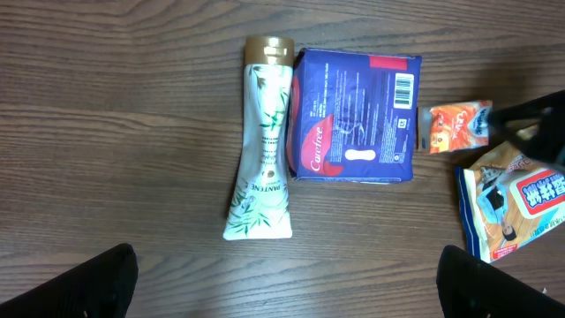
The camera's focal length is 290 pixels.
(1) What is the depth value of the blue pack at x=351, y=122?
Solution: 26.8 centimeters.
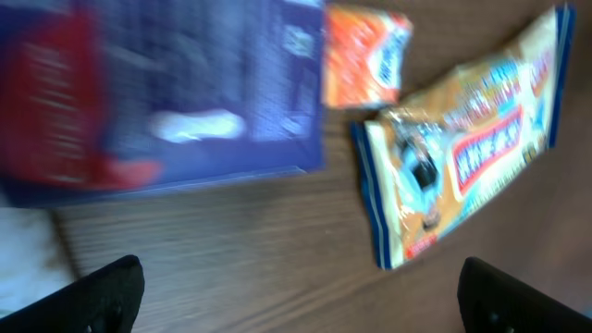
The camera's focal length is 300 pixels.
(2) What is the depth value of the snack packet at x=447, y=146?
Solution: 22.1 centimeters.
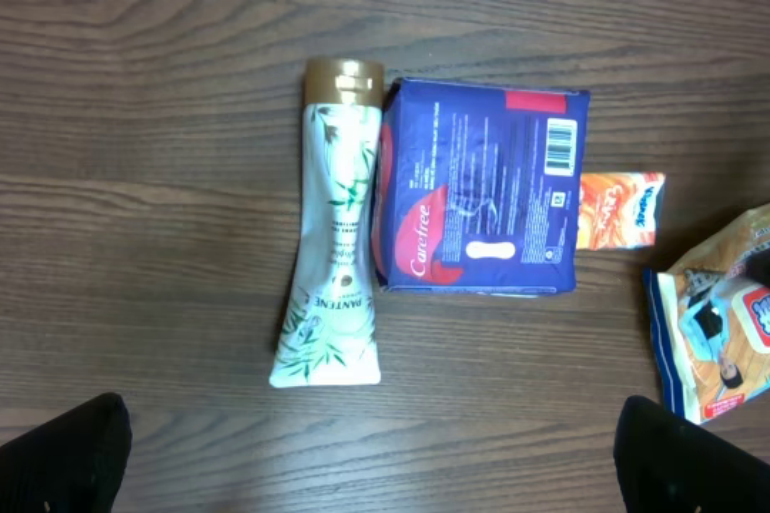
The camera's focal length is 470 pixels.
(3) What is the depth value of the snack packet at x=737, y=337?
Solution: 32.9 centimeters.
